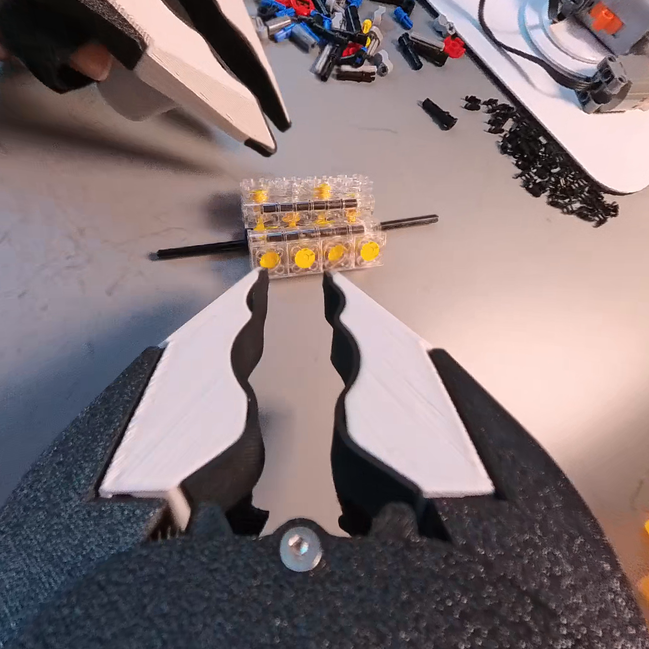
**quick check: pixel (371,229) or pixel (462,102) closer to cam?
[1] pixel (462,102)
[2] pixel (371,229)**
2

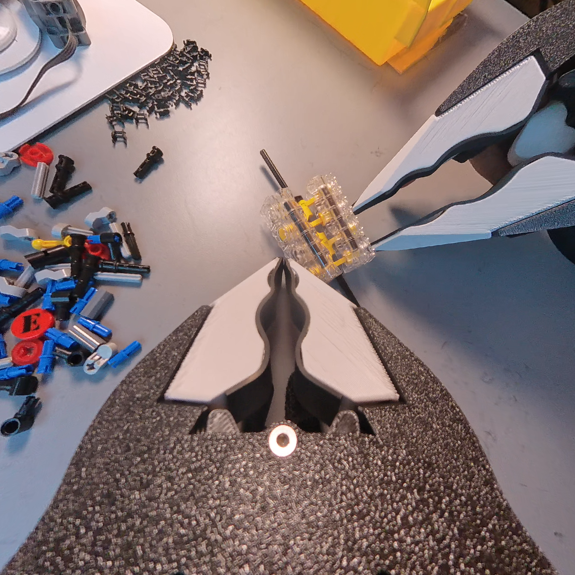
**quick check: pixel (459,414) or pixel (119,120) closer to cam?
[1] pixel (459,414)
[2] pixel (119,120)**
1

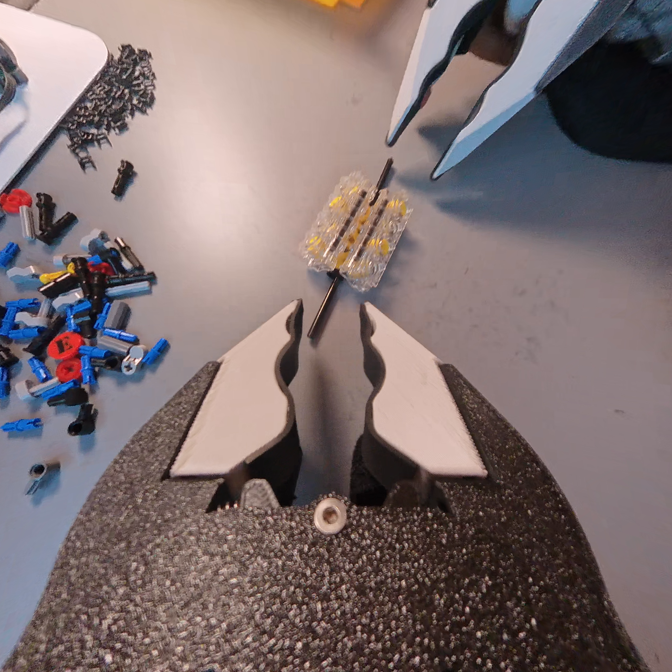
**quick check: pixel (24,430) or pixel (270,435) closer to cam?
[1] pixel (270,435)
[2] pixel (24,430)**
1

